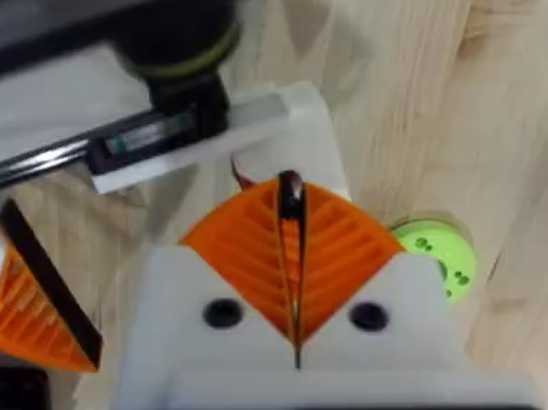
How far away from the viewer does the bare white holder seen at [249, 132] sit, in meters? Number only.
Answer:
0.187
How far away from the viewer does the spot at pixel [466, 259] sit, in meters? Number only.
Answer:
0.432
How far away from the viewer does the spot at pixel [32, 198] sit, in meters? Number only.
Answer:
0.397
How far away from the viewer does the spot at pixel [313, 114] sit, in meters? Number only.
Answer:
0.194
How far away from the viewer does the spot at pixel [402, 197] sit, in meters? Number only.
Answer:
0.421
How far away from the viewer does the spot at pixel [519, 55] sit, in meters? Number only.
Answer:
0.372
